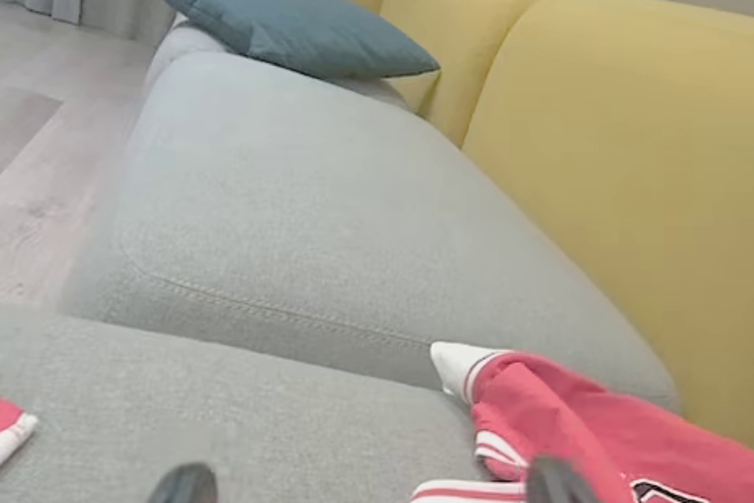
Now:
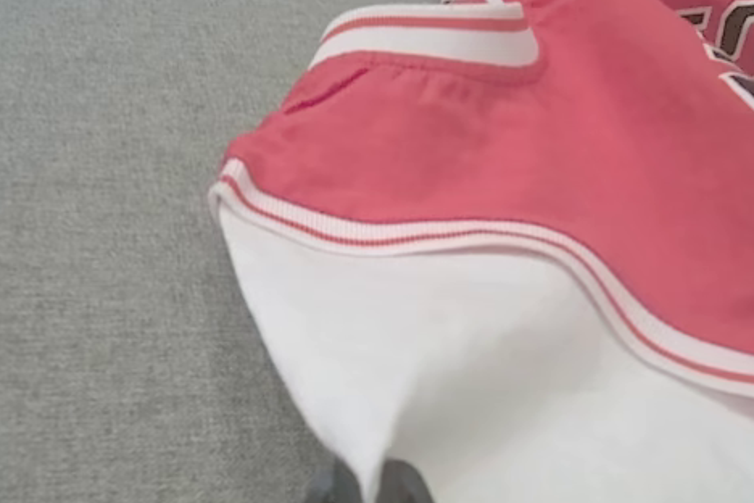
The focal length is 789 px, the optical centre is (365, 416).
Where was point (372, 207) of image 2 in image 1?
out of view
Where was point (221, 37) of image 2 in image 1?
[320, 466]
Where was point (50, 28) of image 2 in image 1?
[204, 448]
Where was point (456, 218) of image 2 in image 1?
out of view
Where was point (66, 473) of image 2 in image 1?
out of view
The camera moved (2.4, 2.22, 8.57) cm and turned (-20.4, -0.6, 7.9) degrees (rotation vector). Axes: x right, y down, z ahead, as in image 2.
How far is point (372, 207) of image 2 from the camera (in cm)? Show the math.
In image 1: out of view, so can't triangulate
Depth by eye ≈ 18.2 cm
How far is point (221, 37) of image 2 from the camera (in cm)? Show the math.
In image 1: (320, 466)
Lens distortion: small
Without the rotation = (320, 466) rotated by (20.4, 0.6, -7.9) degrees = (314, 185)
Parallax in y = 185 − 37 = 148 px
Pixels from centre = 185 − 416 = -231 px
Depth = (focal length × move down − pixels from centre × move ahead) ÷ parallax = (789 × 2.22 − (-231) × 8.57) ÷ 148 = (1751.58 − (-1979.67)) ÷ 148 = 3731.25 ÷ 148 = 25.2 cm
